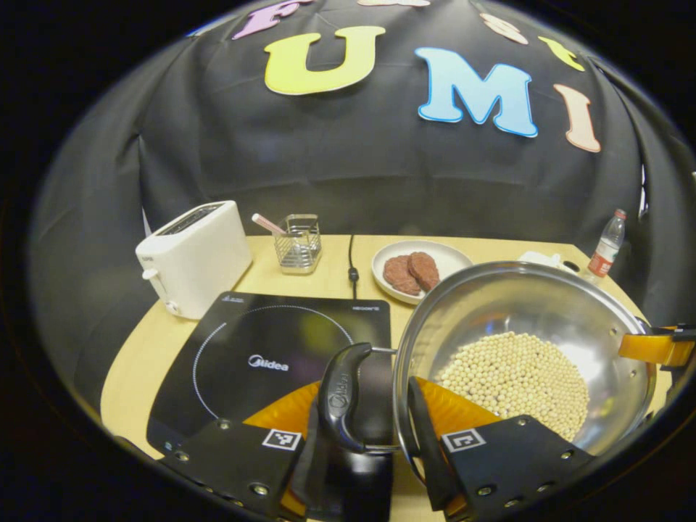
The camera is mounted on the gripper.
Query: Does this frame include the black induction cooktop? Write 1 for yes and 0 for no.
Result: 1
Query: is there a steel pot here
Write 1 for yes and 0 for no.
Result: 1
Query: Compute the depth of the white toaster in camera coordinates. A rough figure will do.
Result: 35 centimeters, roughly.
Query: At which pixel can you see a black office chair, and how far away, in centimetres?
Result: This photo doesn't show any black office chair.
